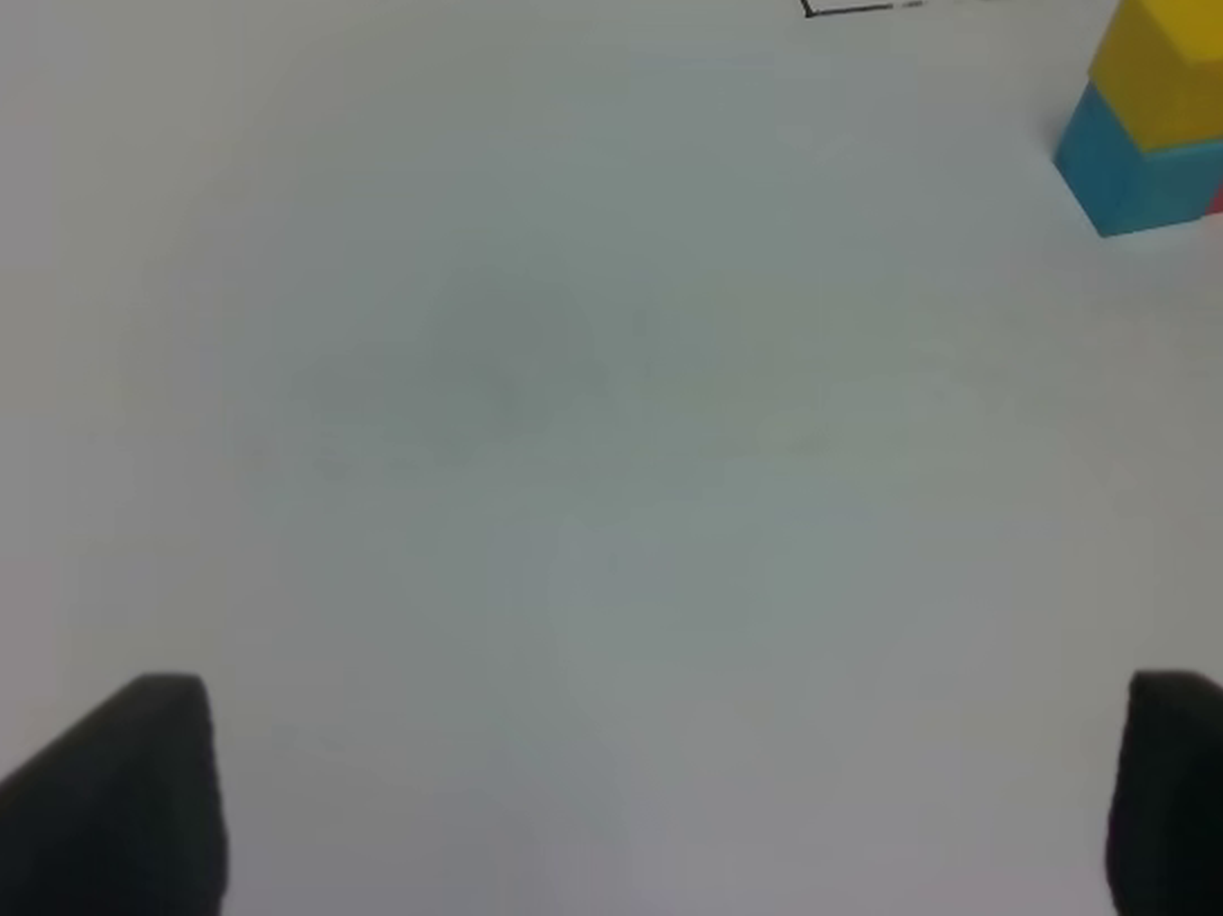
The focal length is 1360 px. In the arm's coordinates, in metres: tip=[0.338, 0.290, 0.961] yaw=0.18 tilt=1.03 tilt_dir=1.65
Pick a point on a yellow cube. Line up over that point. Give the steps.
Yellow cube: pixel (1197, 50)
Spot straight below the gripper: below the picture
Error right in the picture ≈ 0.187 m
Error up in the picture ≈ 0.270 m
Picture right, in the arm's axes = (cos(yaw), sin(yaw)) = (cos(0.18), sin(0.18)) = (0.984, 0.179)
Picture up, in the arm's axes = (-sin(yaw), cos(yaw)) = (-0.179, 0.984)
Move = error right * picture right + error up * picture up = 0.187 * (0.984, 0.179) + 0.270 * (-0.179, 0.984) = (0.136, 0.299) m
Goal = tip + move = (0.338, 0.290) + (0.136, 0.299) = (0.474, 0.589) m
Length of the move = sqrt(0.136^2 + 0.299^2) = 0.328 m
Lined up before moving (within 0.02 m)? 0.328 >= 0.02, so no
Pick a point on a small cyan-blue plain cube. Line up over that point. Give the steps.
Small cyan-blue plain cube: pixel (1127, 187)
Spot straight below the gripper: below the picture
Error right in the picture ≈ 0.190 m
Error up in the picture ≈ 0.265 m
Picture right, in the arm's axes = (cos(yaw), sin(yaw)) = (cos(0.18), sin(0.18)) = (0.984, 0.179)
Picture up, in the arm's axes = (-sin(yaw), cos(yaw)) = (-0.179, 0.984)
Move = error right * picture right + error up * picture up = 0.190 * (0.984, 0.179) + 0.265 * (-0.179, 0.984) = (0.140, 0.295) m
Goal = tip + move = (0.338, 0.290) + (0.140, 0.295) = (0.478, 0.585) m
Length of the move = sqrt(0.140^2 + 0.295^2) = 0.327 m
Lined up before moving (within 0.02 m)? 0.327 >= 0.02, so no
